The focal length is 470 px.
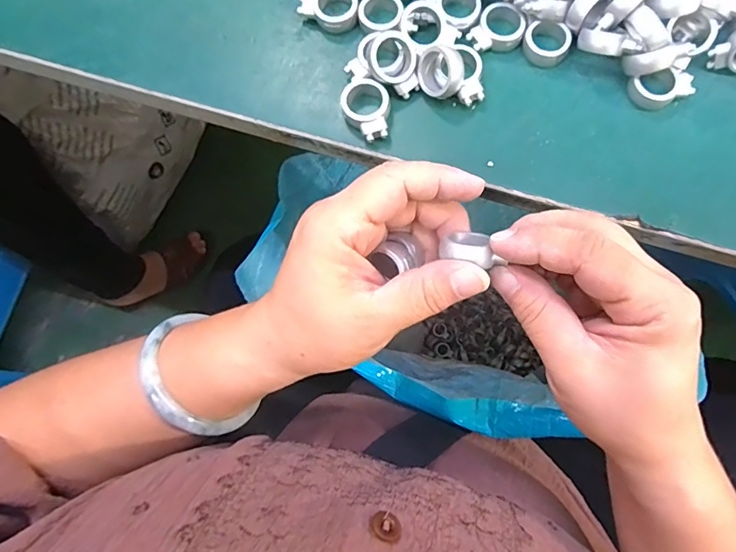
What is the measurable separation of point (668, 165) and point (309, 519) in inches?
9.54

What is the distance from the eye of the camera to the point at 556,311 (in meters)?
0.19

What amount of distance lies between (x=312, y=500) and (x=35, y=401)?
6.31 inches

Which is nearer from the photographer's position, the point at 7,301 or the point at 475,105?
the point at 475,105

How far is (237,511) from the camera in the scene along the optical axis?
0.641 feet

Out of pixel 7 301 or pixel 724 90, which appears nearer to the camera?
pixel 724 90

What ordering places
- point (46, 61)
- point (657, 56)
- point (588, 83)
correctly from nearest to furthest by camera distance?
point (657, 56)
point (588, 83)
point (46, 61)

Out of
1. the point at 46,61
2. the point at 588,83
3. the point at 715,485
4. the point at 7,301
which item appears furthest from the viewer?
the point at 7,301

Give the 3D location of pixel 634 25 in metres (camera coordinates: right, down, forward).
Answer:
(0.139, -0.130, 0.220)

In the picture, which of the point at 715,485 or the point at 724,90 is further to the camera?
the point at 724,90

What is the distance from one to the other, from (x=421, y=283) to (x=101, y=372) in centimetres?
17.6

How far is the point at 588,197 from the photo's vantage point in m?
0.23

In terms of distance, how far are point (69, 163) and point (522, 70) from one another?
77.8 centimetres

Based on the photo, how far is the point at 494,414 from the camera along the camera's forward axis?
317 millimetres

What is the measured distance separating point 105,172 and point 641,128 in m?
0.85

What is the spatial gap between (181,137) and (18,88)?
27.4cm

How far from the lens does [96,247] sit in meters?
1.00

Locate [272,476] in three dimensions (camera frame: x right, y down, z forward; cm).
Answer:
(-3.9, 8.7, 21.6)

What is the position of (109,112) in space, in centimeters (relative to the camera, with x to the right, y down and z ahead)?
(-42.7, -28.0, 85.9)

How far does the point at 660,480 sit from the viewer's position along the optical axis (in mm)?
177

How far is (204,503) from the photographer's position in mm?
198

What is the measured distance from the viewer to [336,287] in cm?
20.0

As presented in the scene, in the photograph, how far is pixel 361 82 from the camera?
0.26 meters
